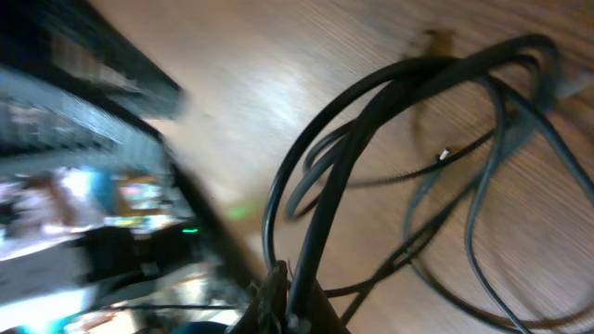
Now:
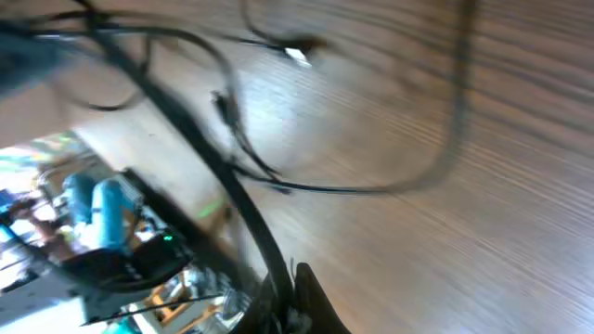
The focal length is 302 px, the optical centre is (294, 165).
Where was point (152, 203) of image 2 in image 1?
[182, 186]
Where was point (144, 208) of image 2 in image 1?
[167, 188]
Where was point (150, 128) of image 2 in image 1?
[213, 109]
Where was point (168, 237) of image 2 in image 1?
[190, 230]
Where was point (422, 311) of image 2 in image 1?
out of view
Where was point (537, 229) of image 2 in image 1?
out of view
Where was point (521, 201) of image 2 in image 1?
out of view
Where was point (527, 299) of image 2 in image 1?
out of view
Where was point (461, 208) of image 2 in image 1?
out of view
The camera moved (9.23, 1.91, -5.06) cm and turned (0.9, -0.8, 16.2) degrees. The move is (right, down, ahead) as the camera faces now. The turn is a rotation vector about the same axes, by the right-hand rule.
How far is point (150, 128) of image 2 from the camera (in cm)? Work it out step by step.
Same point in image 1: (213, 109)
Lens distortion: small
Without the rotation = (213, 109) rotated by (-0.9, 0.8, -16.2) degrees = (206, 138)
Parallax in x = 206 - 150 = 56 px
Pixels from centre = 206 - 294 = -88 px
Depth = (focal length × move right - pixels from centre × move ahead) / parallax = (302 × 9.23 - (-88) × (-5.06)) / 56 = (2787.46 - 445.28) / 56 = 2342.18 / 56 = 41.8 cm
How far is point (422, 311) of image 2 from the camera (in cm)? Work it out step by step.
Same point in image 1: out of view, so can't triangulate
Depth by eye ≈ 22.1 cm
